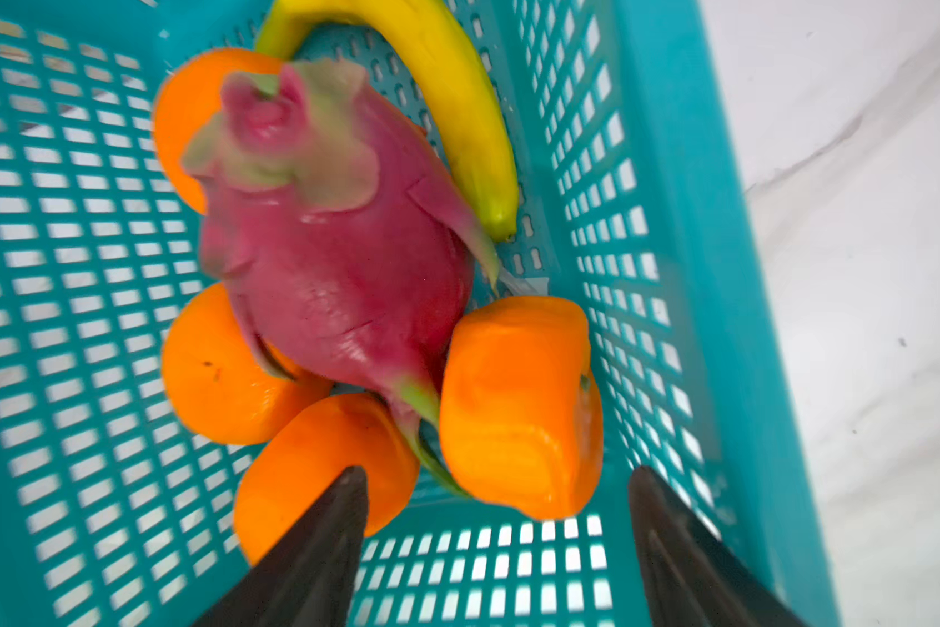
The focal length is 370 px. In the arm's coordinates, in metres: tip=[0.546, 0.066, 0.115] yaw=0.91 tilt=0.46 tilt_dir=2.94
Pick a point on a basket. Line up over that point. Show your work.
Basket: pixel (105, 542)
Going straight down, the gripper lands at: (498, 464)
Gap right in the image ~ -0.173 m
Gap up in the image ~ -0.058 m
Image right, in the arm's axes = (cos(yaw), sin(yaw)) = (cos(0.91), sin(0.91)) = (0.614, 0.790)
Image up, in the arm's axes = (-sin(yaw), cos(yaw)) = (-0.790, 0.614)
Move = gap right * image right + gap up * image up = -0.173 * (0.614, 0.790) + (-0.058) * (-0.790, 0.614) = (-0.060, -0.172) m
Target = tip + move = (0.546, 0.066) + (-0.060, -0.172) = (0.486, -0.106) m
Length of the move = sqrt((-0.060)**2 + (-0.172)**2) = 0.182 m
Lined up before moving (within 0.02 m)? 0.182 >= 0.02, so no
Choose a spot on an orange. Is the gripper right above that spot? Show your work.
Orange: pixel (342, 434)
Going straight down, the gripper lands at: (498, 464)
Gap right in the image ~ -0.070 m
Gap up in the image ~ -0.011 m (measured in the arm's xy plane; from this camera angle, the point appears above the landing spot)
Image right, in the arm's axes = (cos(yaw), sin(yaw)) = (cos(0.91), sin(0.91)) = (0.614, 0.790)
Image up, in the arm's axes = (-sin(yaw), cos(yaw)) = (-0.790, 0.614)
Move = gap right * image right + gap up * image up = -0.070 * (0.614, 0.790) + (-0.011) * (-0.790, 0.614) = (-0.034, -0.062) m
Target = tip + move = (0.546, 0.066) + (-0.034, -0.062) = (0.512, 0.004) m
Length of the move = sqrt((-0.034)**2 + (-0.062)**2) = 0.071 m
Lined up (within 0.02 m)? 0.071 >= 0.02, so no
